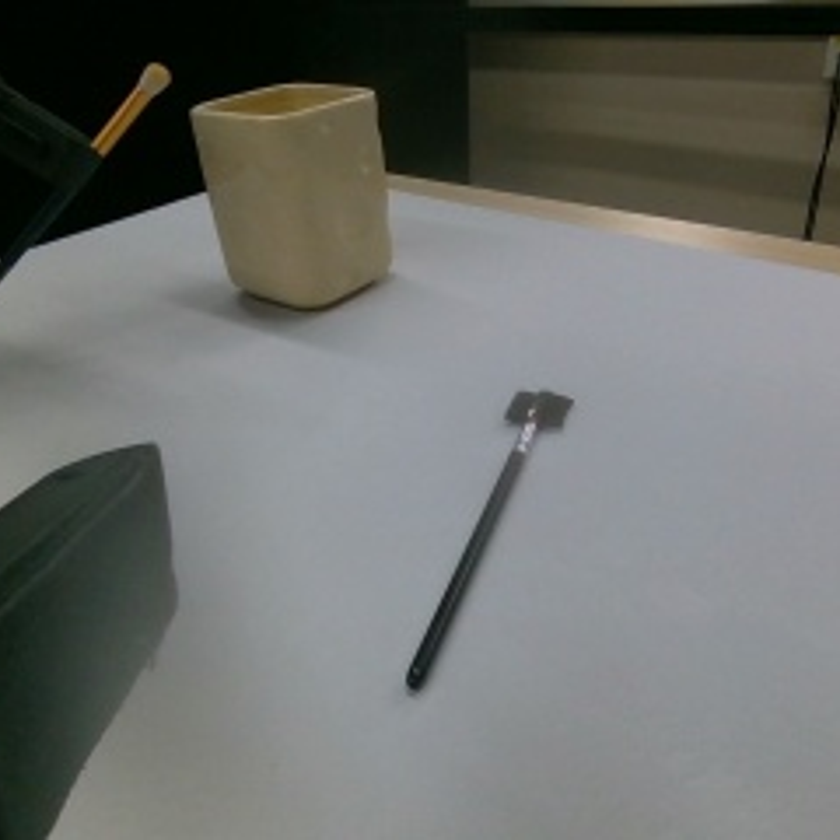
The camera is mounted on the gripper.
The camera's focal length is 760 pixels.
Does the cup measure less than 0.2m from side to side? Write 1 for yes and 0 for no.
1
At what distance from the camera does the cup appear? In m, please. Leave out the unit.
0.383
